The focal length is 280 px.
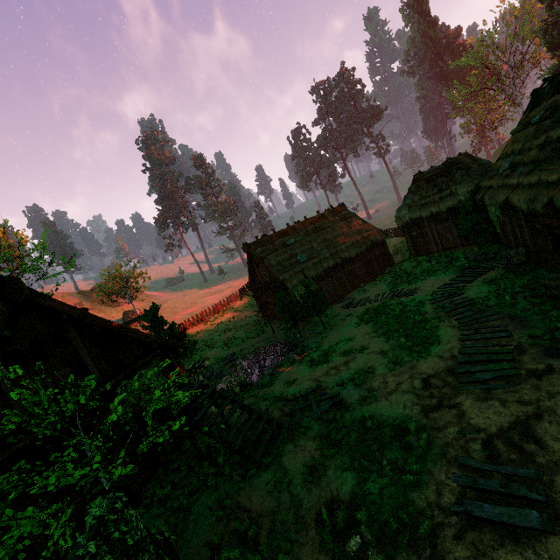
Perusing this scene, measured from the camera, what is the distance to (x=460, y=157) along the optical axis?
70.7 feet

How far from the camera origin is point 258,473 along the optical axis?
7867 millimetres

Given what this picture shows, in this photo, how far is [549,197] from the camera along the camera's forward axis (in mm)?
9781

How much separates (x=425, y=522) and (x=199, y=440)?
8.35 metres

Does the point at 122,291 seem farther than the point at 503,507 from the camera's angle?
Yes

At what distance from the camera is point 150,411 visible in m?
6.92

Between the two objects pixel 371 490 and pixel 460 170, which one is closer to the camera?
pixel 371 490

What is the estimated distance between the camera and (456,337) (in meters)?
10.6

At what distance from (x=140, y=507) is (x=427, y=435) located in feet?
28.7

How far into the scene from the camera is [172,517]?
24.8 ft

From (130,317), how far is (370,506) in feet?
153

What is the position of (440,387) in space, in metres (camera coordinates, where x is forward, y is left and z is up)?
(8.47, -4.86, -3.24)

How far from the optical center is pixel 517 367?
316 inches

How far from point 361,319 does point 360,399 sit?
7.99 metres

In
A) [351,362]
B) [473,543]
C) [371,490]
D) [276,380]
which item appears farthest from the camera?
[276,380]

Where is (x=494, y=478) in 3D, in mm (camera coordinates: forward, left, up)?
(5449, -4181, -3857)

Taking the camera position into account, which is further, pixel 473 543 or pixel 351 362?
pixel 351 362

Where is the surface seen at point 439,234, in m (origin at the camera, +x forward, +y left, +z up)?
(22.39, -12.77, 3.67)

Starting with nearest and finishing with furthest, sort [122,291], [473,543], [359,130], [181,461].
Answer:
1. [473,543]
2. [181,461]
3. [122,291]
4. [359,130]

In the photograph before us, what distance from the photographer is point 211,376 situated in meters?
20.2

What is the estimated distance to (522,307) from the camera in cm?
1060

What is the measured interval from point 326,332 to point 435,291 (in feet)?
22.0

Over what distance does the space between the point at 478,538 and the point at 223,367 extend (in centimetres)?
1817
